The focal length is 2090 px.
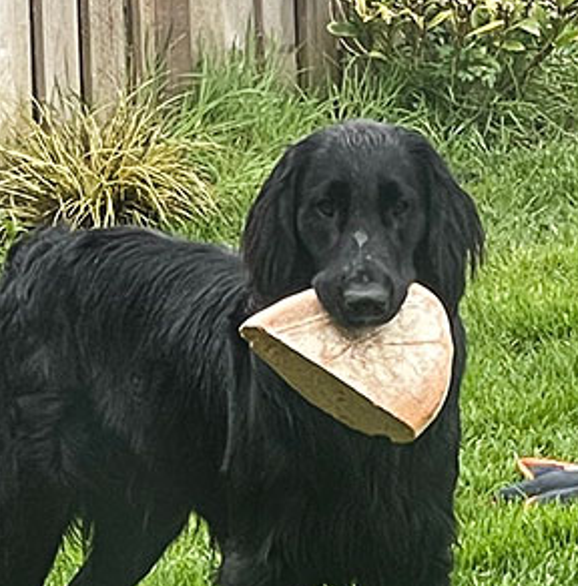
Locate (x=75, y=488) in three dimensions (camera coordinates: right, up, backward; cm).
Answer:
(-44, -40, -423)

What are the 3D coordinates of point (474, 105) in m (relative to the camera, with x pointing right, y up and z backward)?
(0.74, 0.75, -8.47)

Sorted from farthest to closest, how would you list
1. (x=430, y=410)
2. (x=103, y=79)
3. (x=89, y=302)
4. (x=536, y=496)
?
1. (x=103, y=79)
2. (x=536, y=496)
3. (x=89, y=302)
4. (x=430, y=410)

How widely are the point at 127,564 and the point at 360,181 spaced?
124cm

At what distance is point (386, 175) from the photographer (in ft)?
11.7

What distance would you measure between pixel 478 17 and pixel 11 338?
14.5 ft

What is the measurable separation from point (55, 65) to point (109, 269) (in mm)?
3750

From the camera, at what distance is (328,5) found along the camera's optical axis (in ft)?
28.7

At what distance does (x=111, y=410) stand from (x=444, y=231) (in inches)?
32.7

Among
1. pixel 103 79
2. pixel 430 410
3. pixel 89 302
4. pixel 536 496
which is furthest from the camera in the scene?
pixel 103 79

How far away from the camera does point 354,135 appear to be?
364 cm

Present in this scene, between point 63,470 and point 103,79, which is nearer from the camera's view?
point 63,470

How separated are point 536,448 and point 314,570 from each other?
6.82 feet

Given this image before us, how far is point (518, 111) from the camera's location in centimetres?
852

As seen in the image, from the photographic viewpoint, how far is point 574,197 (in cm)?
776

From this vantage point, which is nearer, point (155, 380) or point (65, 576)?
point (155, 380)

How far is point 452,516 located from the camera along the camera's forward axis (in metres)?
3.79

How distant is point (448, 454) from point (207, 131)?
438cm

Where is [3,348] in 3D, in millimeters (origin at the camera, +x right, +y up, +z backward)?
(-593, -114, -4322)

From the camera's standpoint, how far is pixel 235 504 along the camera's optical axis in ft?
12.3

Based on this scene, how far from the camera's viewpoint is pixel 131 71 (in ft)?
26.6

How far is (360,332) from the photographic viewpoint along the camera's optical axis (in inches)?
135

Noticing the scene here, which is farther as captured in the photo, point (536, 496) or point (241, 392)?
point (536, 496)
